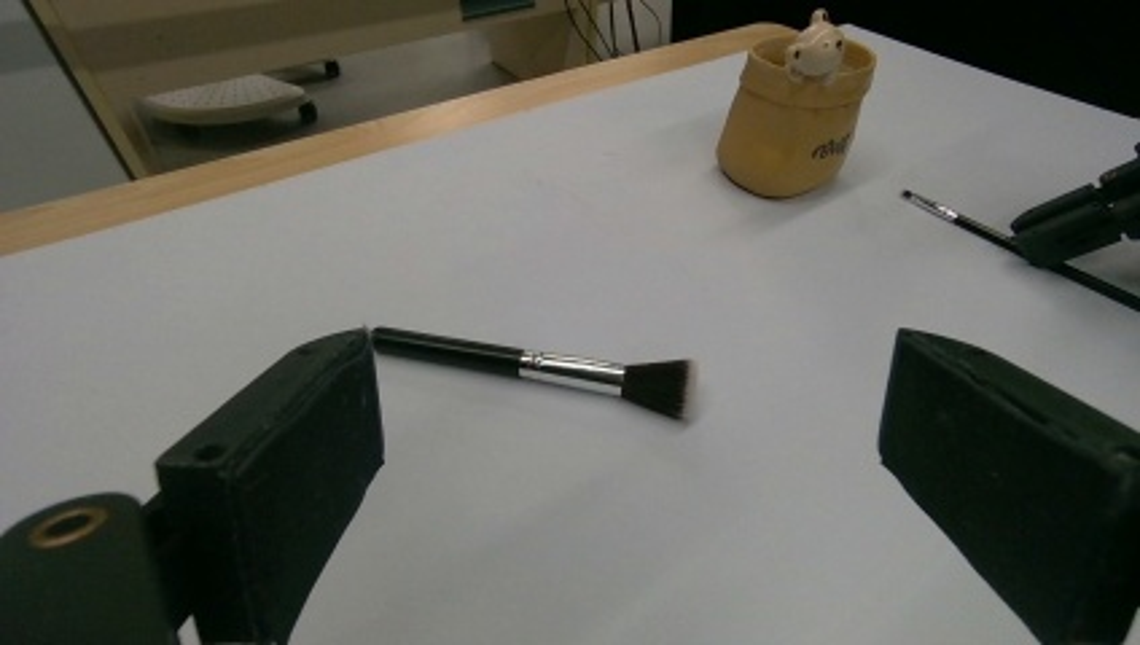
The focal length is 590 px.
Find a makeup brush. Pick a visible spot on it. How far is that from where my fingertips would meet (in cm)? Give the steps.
Where the fingertips would meet: at (620, 360), depth ≈ 11.4 cm
Makeup brush: at (652, 382), depth ≈ 24.7 cm
Forward = object depth - fingertip depth = 24.7 - 11.4 = 13.3 cm
Right of the fingertips ≈ 2.5 cm
Down from the fingertips ≈ 1.8 cm
Distance = √(forward² + right² + down²) = √(13.3² + 2.5² + 1.8²) = 13.7 cm
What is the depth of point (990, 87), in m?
0.504
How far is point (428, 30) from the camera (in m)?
1.423
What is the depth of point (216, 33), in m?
1.184
